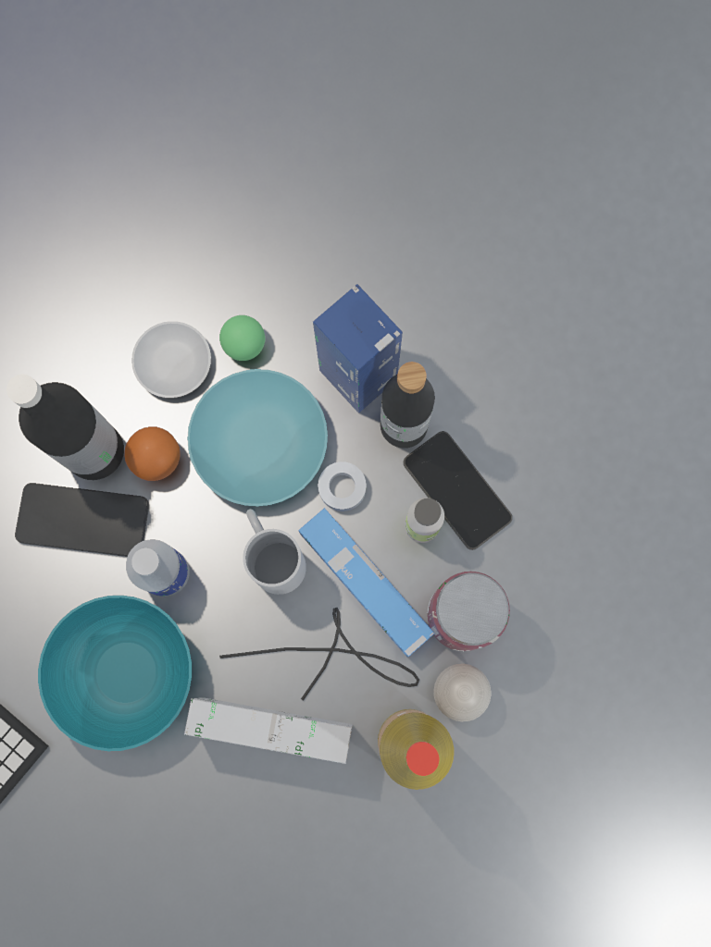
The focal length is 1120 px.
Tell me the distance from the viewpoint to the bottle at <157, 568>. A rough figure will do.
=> ~1.3 m
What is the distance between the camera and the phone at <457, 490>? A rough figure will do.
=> ~1.4 m
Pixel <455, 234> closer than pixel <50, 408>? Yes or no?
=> no
